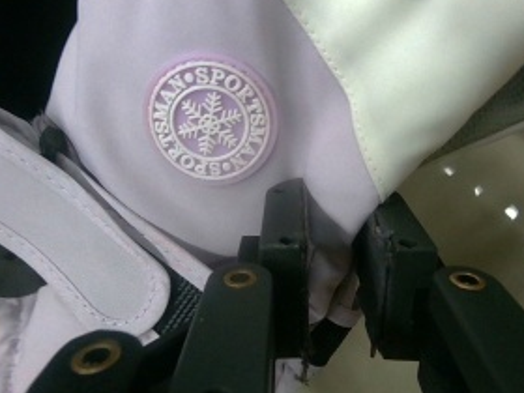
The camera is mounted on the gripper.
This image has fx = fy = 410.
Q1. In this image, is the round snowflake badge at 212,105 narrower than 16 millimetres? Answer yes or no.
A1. no

